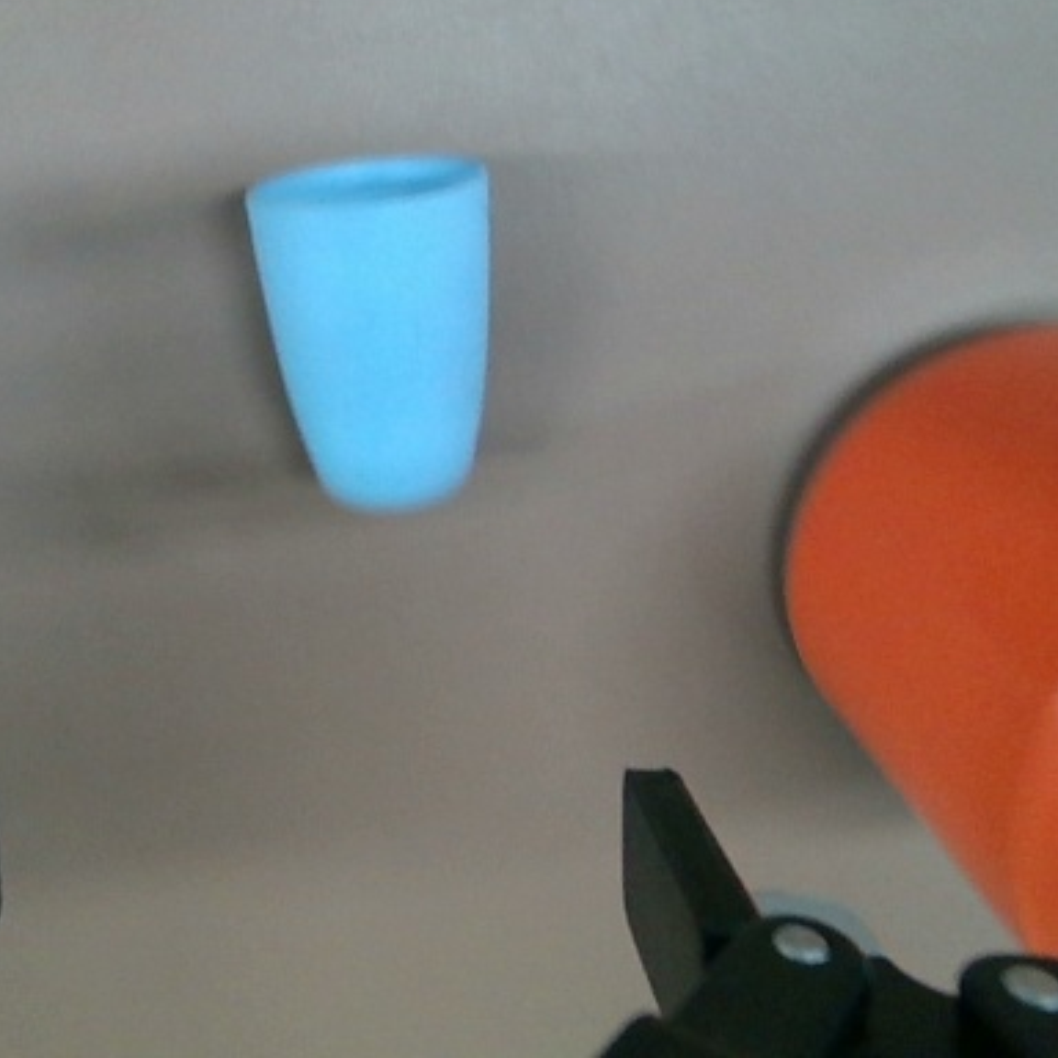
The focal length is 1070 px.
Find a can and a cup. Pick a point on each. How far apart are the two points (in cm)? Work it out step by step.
Can: at (1023, 604), depth ≈ 26.8 cm
Cup: at (376, 329), depth ≈ 32.9 cm
Difference in the image plane ≈ 18.0 cm
Depth difference = 32.9 − 26.8 = 6.1 cm
Straight-line distance = √(difference in the image plane² + depth difference²) = √(18.0² + 6.1²) = 19.0 cm
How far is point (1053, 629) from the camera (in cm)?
25.7
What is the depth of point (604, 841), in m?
0.447
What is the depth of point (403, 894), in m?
0.453
